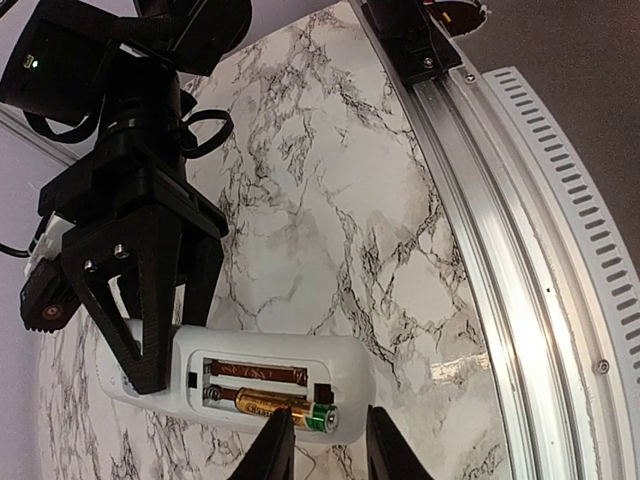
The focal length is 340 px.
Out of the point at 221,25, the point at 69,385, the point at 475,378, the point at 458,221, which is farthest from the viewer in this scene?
the point at 69,385

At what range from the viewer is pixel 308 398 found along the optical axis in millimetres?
119

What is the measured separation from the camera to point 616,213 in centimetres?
19.0

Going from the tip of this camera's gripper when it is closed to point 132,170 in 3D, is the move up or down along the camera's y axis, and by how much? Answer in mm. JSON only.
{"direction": "up", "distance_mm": 86}

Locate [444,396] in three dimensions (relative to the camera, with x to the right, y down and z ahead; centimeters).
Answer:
(8.0, 10.1, 20.5)

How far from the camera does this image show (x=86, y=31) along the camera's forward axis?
0.401ft

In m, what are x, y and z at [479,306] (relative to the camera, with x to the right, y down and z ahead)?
(0.107, 0.041, 0.217)

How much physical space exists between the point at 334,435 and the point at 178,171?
0.15 m

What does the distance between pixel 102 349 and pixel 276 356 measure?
95 mm

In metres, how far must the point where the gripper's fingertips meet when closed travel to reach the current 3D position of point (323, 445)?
0.16

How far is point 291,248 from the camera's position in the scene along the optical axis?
0.985 ft

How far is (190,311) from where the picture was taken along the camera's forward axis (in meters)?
0.16

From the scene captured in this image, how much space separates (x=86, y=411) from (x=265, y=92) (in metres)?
0.50

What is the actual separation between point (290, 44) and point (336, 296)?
0.38m

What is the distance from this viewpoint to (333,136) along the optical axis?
32.9 centimetres

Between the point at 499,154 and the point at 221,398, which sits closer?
the point at 221,398

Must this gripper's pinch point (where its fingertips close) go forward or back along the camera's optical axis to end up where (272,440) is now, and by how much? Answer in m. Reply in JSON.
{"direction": "back", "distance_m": 0.020}

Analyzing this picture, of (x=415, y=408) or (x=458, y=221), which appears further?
(x=458, y=221)

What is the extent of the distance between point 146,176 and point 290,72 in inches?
13.54

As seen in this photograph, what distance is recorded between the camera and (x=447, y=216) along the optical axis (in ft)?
0.82

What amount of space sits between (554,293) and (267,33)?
0.56 meters

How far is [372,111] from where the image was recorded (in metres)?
0.32

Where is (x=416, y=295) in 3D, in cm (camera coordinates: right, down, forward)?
(6.6, 3.5, 23.9)

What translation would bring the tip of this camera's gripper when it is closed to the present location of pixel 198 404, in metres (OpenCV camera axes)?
(-0.055, 0.014, 0.033)

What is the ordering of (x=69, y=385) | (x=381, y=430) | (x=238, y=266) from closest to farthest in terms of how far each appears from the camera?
(x=381, y=430), (x=238, y=266), (x=69, y=385)

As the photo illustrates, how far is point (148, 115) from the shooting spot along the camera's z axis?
0.16 metres
